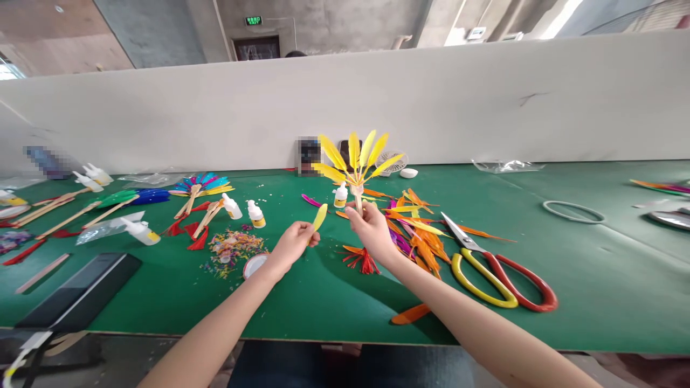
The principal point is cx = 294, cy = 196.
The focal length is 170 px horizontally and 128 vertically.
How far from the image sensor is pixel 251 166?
2.225 ft

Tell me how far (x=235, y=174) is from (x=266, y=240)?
0.41m

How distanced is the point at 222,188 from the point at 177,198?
0.477ft

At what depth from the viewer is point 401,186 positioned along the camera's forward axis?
1.800ft

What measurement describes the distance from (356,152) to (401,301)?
0.998 feet

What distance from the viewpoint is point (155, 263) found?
0.35m

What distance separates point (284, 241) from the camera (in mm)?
281

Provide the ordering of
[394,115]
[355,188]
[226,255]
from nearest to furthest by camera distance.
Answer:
[355,188] < [226,255] < [394,115]

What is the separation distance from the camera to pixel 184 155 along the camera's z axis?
710mm

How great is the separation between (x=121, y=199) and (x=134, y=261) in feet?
1.14

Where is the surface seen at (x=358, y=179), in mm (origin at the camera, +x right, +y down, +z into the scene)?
(108, -37, 292)

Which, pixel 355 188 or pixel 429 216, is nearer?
pixel 355 188

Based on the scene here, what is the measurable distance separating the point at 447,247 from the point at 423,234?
0.05m

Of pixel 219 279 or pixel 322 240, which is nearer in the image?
pixel 219 279

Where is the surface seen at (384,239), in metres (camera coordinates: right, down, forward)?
(0.128, 0.082, 0.246)

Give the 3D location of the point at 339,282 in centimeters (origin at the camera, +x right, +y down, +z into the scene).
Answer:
(7.4, 18.6, 28.3)

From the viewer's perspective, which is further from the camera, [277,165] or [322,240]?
[277,165]

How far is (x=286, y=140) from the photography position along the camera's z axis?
0.68 m

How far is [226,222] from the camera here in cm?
43.6

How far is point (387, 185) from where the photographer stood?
0.56 meters

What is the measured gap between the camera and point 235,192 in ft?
1.88

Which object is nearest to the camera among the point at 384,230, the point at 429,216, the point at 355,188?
the point at 384,230

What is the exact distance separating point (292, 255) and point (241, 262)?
0.13 m
